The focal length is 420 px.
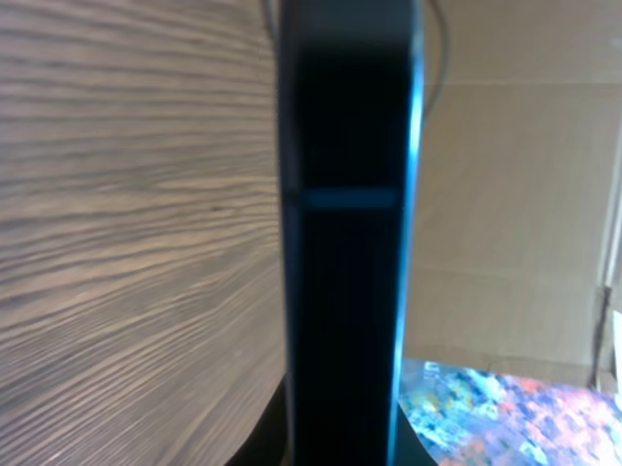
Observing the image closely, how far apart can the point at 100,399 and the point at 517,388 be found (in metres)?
0.91

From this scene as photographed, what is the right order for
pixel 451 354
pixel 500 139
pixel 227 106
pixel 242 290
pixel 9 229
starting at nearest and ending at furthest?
pixel 9 229
pixel 227 106
pixel 242 290
pixel 500 139
pixel 451 354

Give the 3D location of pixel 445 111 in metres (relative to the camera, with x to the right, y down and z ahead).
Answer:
(0.273, -0.247, 0.837)

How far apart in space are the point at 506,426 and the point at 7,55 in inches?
41.54

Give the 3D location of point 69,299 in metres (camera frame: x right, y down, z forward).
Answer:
(-0.109, 0.030, 0.198)

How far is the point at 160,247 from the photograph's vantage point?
25.0cm

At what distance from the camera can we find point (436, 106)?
33.16 inches

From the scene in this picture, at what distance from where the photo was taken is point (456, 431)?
0.95 metres

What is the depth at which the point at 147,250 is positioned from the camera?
0.788 ft

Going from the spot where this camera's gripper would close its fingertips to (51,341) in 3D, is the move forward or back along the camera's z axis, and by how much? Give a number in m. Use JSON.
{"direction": "forward", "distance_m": 0.096}

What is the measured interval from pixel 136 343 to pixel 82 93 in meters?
0.13

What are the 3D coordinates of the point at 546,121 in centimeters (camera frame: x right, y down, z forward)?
(45.1, -21.5, 77.2)

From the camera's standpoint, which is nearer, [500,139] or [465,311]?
[500,139]

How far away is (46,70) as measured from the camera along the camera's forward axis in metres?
0.18

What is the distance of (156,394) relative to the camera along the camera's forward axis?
0.26 m

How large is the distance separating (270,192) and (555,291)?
717 millimetres

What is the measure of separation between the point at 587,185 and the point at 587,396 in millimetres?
445

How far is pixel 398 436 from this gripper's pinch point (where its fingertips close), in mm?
36

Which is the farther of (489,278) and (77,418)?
(489,278)

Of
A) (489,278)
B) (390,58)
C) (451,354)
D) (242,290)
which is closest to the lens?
(390,58)

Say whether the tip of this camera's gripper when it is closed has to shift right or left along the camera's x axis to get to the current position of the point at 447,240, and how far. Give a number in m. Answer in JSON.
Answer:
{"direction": "right", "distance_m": 0.287}

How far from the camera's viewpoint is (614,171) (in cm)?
74.6

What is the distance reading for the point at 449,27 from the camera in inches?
31.79

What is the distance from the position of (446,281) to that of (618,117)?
1.484ft

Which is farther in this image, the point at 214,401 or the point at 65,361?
the point at 214,401

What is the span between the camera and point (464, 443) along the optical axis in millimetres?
953

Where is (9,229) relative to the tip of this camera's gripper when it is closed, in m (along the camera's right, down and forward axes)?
(-0.122, -0.035, 0.076)
